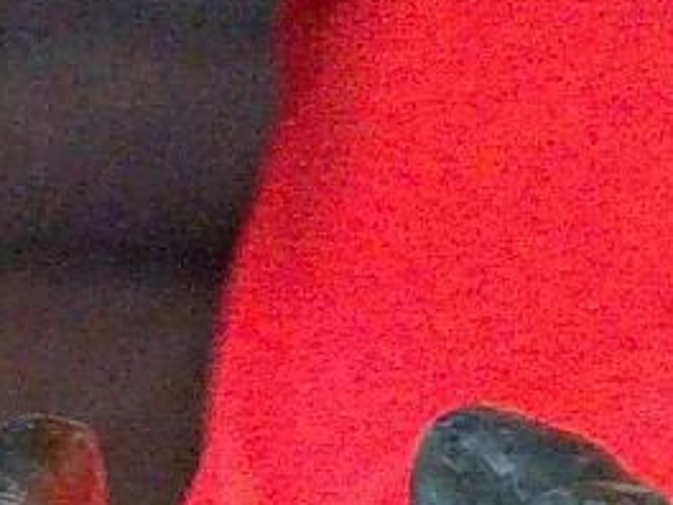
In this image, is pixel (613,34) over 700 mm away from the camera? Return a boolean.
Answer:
False
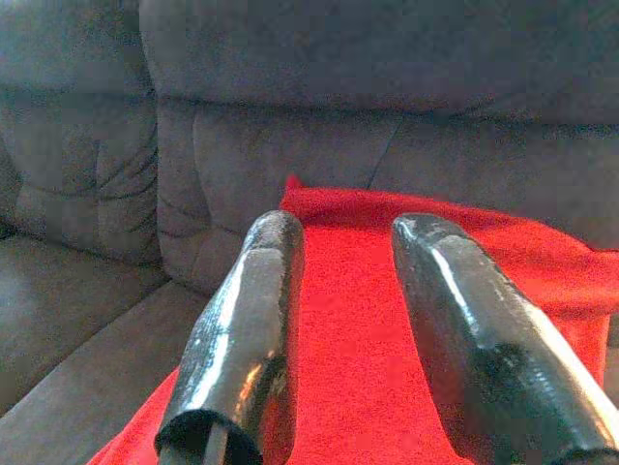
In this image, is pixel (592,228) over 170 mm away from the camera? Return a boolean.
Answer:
True
